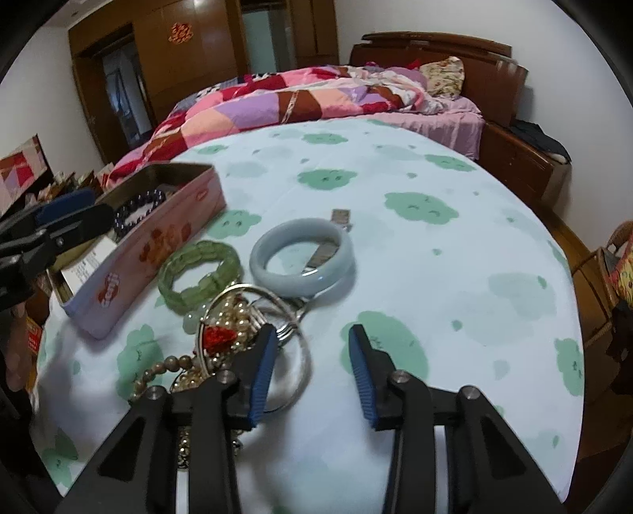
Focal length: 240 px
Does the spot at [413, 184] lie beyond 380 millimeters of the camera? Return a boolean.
False
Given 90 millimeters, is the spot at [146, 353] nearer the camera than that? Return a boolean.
False
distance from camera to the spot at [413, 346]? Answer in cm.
12.2 centimeters
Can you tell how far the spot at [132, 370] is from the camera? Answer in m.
0.123 meters
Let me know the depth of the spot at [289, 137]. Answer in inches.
13.4 inches
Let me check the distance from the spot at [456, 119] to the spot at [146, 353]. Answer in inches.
58.8 inches
